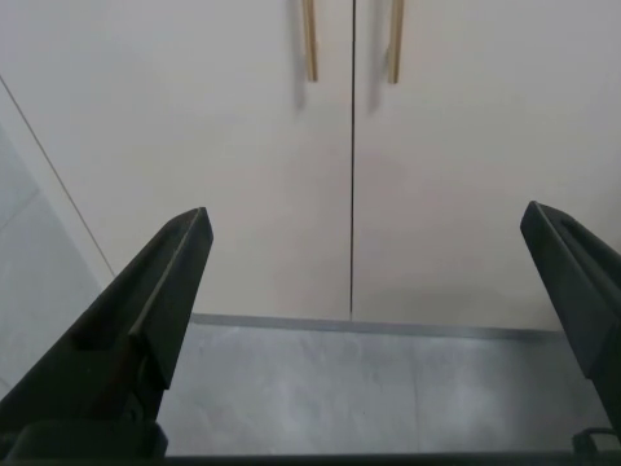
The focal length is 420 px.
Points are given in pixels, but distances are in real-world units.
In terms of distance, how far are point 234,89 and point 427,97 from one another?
195mm

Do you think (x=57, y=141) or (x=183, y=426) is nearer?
(x=57, y=141)

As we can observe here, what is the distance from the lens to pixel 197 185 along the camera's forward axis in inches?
20.71

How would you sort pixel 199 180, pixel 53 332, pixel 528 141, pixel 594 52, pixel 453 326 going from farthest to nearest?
1. pixel 453 326
2. pixel 53 332
3. pixel 199 180
4. pixel 528 141
5. pixel 594 52

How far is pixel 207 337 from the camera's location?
80.1cm

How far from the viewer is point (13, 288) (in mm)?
541

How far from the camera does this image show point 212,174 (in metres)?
0.51

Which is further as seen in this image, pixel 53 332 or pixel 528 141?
pixel 53 332

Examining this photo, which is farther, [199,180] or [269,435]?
[269,435]

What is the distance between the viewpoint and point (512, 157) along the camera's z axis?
1.476 feet

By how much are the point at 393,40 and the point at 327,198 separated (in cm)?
19.9

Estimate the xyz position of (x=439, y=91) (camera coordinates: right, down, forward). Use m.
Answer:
(0.127, -0.140, 0.409)

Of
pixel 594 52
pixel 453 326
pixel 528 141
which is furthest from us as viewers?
pixel 453 326

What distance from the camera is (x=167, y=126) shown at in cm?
47.2

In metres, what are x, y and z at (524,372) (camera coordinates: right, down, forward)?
(0.374, 0.243, 0.705)

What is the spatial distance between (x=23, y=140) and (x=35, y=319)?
0.772ft

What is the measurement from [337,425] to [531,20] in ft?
2.01

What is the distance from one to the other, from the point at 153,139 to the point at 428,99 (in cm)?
30.5

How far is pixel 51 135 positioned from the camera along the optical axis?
49.9cm

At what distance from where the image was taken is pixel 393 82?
404 mm

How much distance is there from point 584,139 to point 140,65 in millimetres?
464

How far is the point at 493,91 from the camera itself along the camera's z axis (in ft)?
1.32

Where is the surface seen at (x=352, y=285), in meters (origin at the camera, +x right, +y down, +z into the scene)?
(0.063, 0.078, 0.626)
